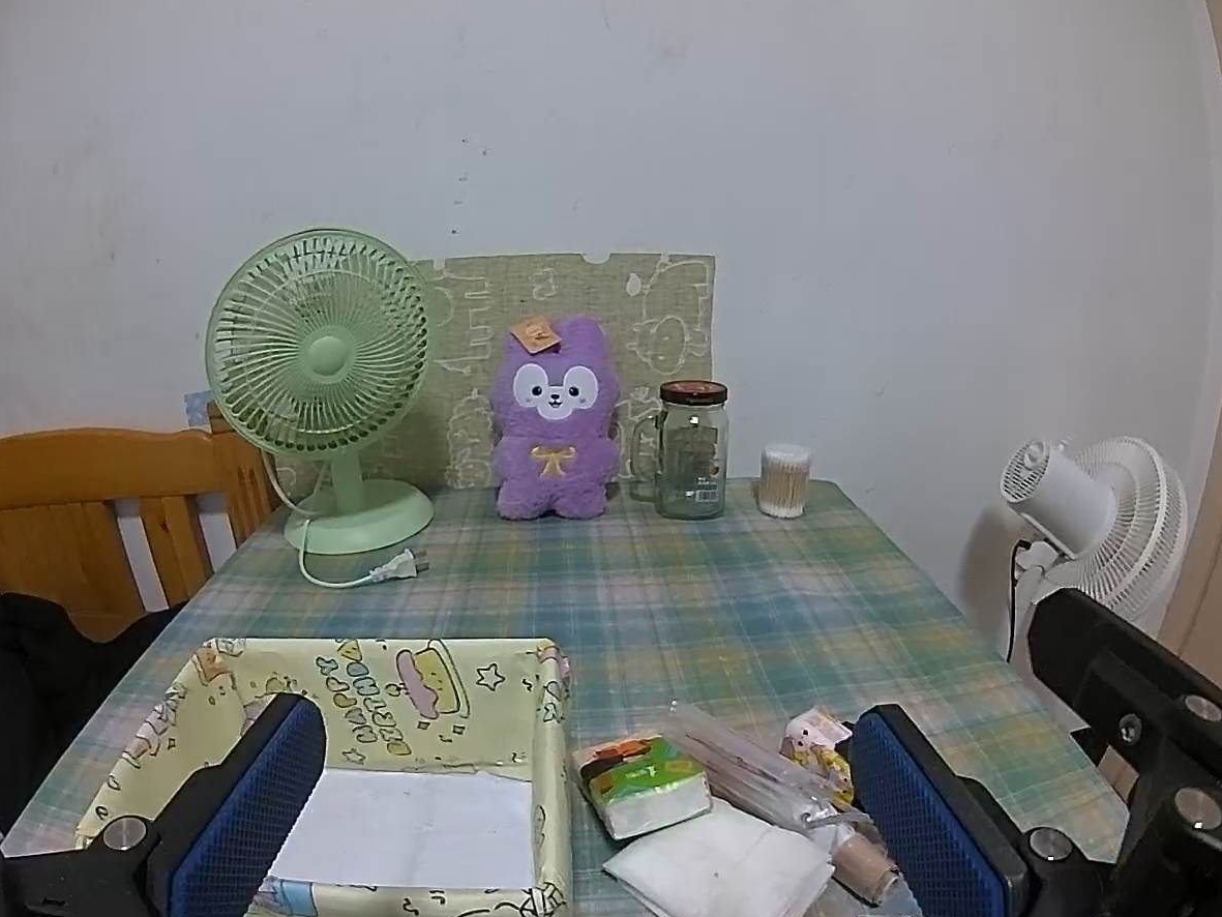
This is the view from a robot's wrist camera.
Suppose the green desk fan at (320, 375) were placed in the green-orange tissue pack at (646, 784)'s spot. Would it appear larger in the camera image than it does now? yes
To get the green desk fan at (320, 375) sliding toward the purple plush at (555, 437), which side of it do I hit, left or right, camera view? left
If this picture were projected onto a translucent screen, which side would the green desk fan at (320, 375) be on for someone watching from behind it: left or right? right
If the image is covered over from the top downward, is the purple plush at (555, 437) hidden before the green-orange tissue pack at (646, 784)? yes
